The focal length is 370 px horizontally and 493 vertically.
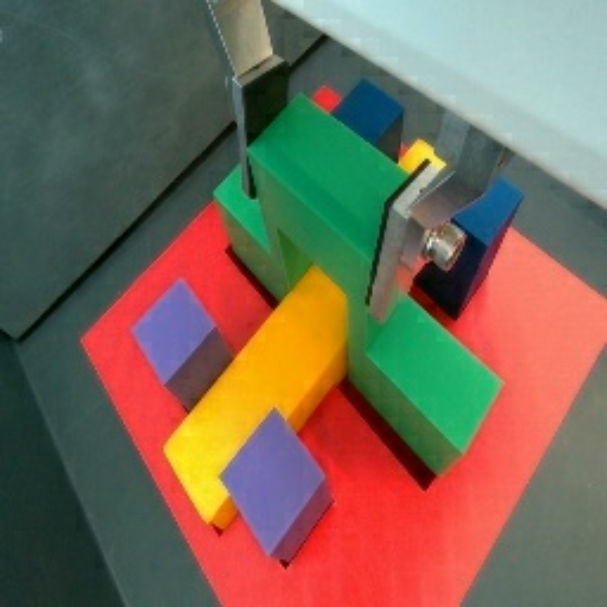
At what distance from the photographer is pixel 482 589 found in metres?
0.209

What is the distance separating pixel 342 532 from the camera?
7.11 inches

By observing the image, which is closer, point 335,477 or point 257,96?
point 257,96

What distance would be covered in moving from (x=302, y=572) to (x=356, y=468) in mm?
46

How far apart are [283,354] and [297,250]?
4.3 centimetres

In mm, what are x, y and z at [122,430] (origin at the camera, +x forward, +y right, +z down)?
(272, -128, 69)

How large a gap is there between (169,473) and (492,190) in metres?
0.197

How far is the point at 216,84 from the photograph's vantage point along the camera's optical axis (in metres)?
0.355

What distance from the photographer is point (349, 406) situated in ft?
0.665

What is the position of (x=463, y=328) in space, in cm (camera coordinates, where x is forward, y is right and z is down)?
(21.1, 9.5, 0.9)

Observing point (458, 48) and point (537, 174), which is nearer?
point (458, 48)

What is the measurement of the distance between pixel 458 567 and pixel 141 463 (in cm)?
20.6

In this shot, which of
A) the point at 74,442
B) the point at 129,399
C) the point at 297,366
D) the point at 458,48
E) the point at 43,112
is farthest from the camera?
the point at 43,112

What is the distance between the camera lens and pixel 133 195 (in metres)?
0.334

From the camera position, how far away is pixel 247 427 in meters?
0.177

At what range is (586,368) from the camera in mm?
194

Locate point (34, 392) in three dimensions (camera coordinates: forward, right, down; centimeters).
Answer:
(29.3, -20.9, 5.2)

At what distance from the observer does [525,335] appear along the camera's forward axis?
0.205 meters

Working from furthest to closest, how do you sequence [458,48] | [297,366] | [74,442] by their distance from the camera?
[74,442] > [297,366] > [458,48]

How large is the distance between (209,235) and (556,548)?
257 mm

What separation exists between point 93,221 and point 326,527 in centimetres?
27.4

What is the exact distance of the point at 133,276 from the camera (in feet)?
1.059

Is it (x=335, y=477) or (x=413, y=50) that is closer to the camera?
(x=413, y=50)
